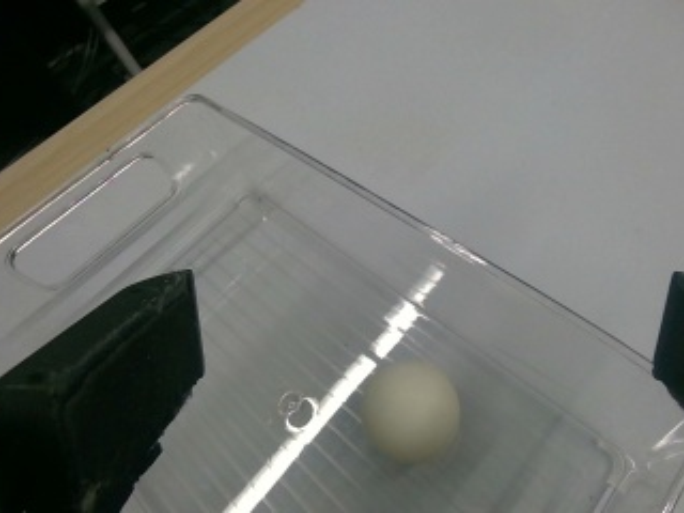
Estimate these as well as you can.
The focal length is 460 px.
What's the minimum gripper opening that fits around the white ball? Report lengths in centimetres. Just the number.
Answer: 3.8
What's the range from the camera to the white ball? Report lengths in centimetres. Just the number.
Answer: 17.9
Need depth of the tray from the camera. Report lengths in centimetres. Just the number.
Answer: 25.1
